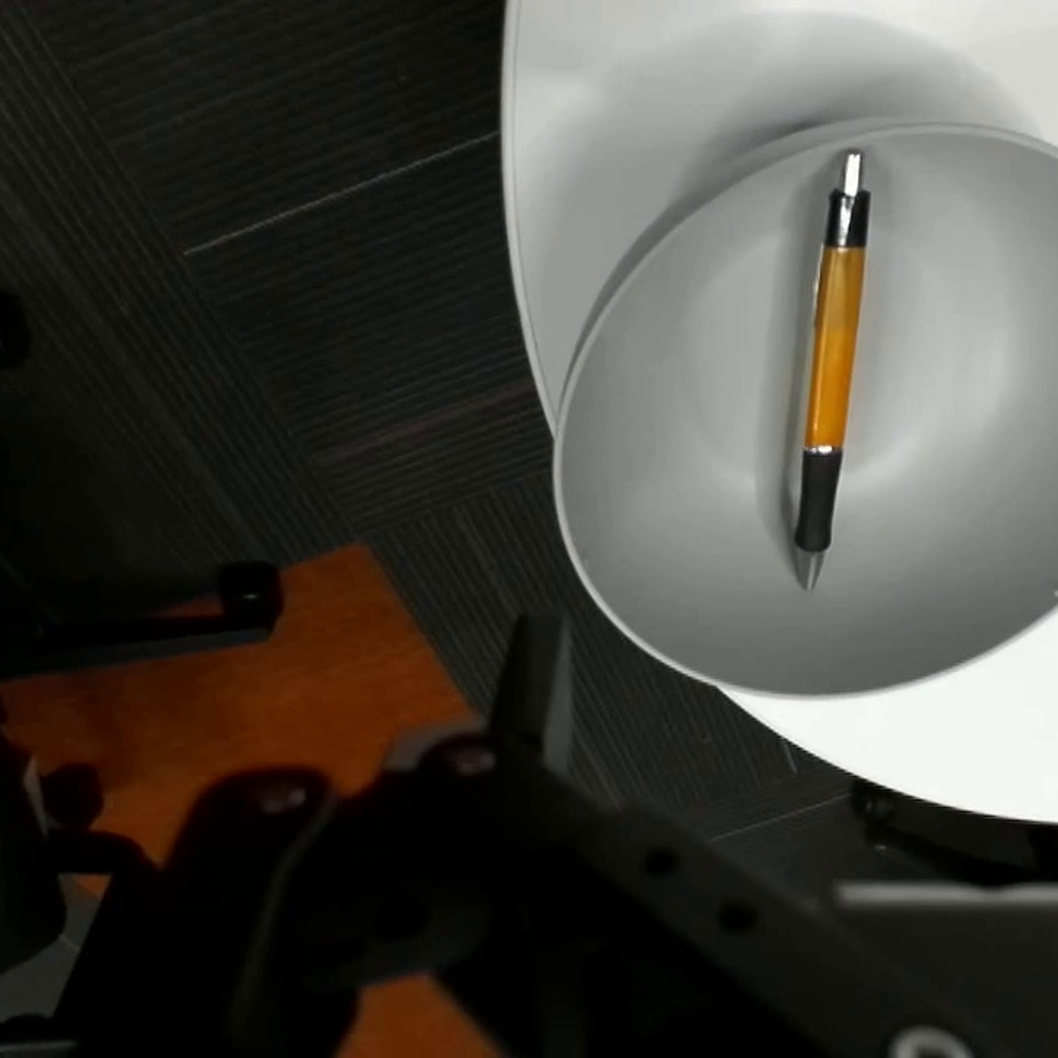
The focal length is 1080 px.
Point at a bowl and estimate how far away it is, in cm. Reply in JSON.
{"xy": [1027, 332], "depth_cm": 32.9}
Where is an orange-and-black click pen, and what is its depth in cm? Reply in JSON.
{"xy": [844, 247], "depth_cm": 30.0}
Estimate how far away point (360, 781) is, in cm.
149.9
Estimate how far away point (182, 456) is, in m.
1.16
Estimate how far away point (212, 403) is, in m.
1.12
